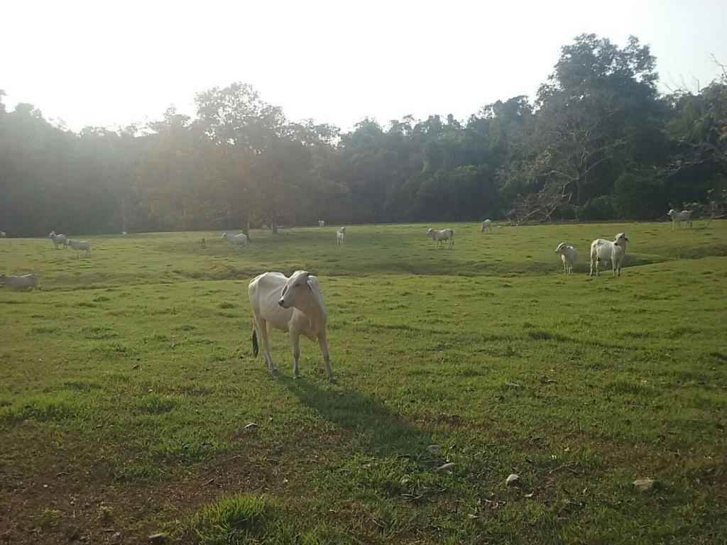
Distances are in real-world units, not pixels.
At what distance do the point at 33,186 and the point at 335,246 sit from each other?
47.2 m

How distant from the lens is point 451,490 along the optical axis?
5082 mm

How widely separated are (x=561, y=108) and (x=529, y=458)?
193 feet

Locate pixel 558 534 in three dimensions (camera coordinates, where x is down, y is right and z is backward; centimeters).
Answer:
(216, 161, -443)

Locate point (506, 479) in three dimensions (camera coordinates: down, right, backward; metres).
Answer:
(2.04, 1.41, -5.28)

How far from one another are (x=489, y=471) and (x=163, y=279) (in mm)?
20763

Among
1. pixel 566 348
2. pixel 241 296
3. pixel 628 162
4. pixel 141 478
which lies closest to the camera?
pixel 141 478

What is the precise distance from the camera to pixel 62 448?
19.4ft

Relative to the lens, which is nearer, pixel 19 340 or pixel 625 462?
pixel 625 462

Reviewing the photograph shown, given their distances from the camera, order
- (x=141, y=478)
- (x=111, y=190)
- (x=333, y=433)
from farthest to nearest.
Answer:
(x=111, y=190) → (x=333, y=433) → (x=141, y=478)

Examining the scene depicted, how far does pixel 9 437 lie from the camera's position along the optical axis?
20.3 feet

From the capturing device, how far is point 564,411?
7035mm

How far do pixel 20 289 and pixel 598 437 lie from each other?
71.2 feet

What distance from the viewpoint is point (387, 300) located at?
54.6ft

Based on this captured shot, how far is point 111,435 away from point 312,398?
261cm

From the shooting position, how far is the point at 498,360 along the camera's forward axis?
9602 mm

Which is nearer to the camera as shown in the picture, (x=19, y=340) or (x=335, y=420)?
(x=335, y=420)

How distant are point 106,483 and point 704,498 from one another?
18.5 feet

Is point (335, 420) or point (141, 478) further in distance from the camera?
point (335, 420)

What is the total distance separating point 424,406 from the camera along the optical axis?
285 inches

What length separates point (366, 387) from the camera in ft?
26.7

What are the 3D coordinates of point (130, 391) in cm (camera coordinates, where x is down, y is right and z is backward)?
(176, -343, -791)

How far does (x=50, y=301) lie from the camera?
17.1 meters
